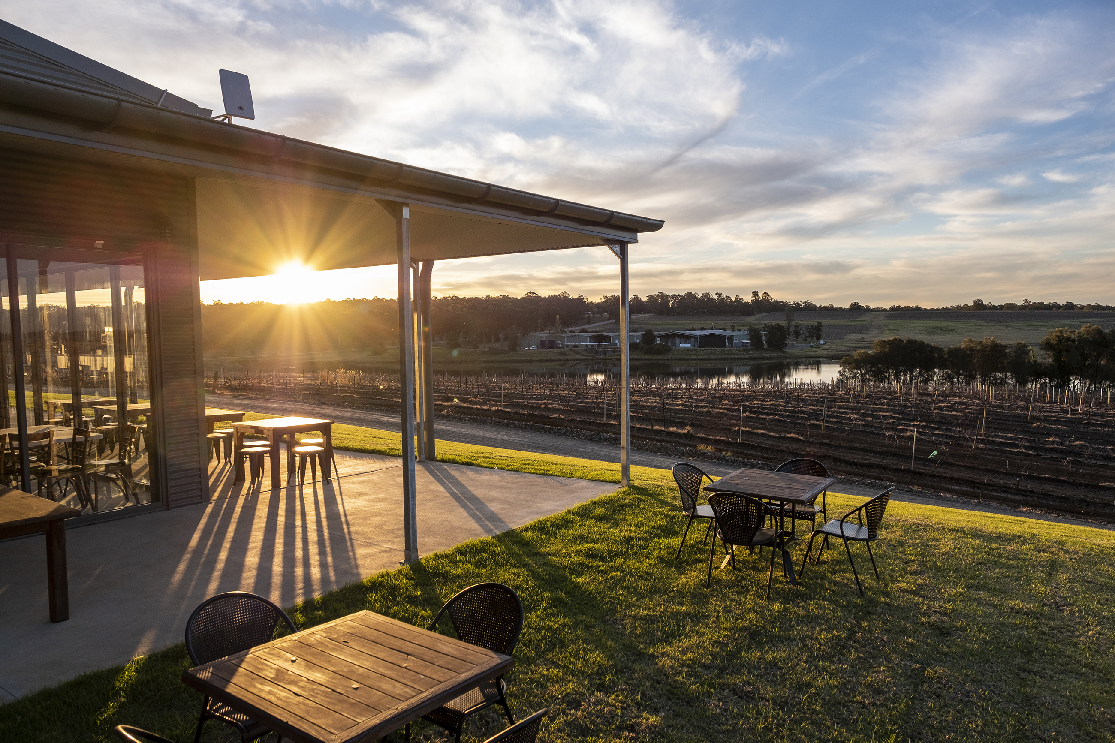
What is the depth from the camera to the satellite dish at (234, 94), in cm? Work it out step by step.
Edges: (233, 71), (240, 117)
Real size across the view ≈ 33.0 cm
Size in the image = sqrt((240 - 233)^2 + (117 - 71)^2) = 47 px
Focal length ≈ 600 px
Depth = focal length * real size / size in the image = 600 * 33.0 / 47 = 421.3 cm
